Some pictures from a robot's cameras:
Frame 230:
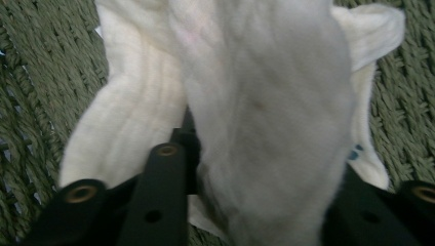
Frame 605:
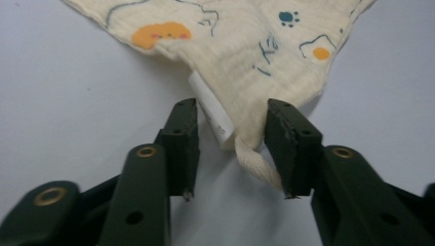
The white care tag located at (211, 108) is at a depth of 10.0 cm.
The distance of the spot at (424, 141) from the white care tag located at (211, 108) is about 12.8 cm.
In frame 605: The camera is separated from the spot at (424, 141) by 12.8 cm.
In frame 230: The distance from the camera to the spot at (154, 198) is 5.9 cm.
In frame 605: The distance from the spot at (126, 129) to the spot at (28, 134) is 4.8 cm.
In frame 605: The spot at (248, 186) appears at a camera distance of 10.9 cm.
